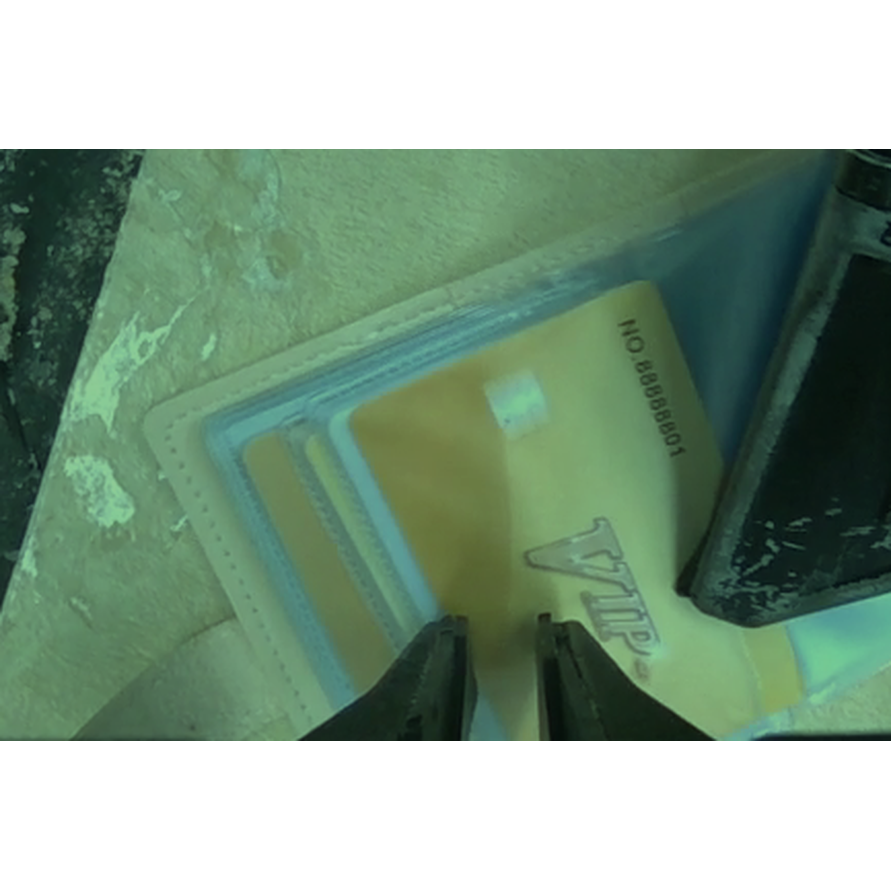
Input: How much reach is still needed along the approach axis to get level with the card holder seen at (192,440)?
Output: 1.4 inches
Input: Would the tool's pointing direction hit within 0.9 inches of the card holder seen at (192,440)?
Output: No
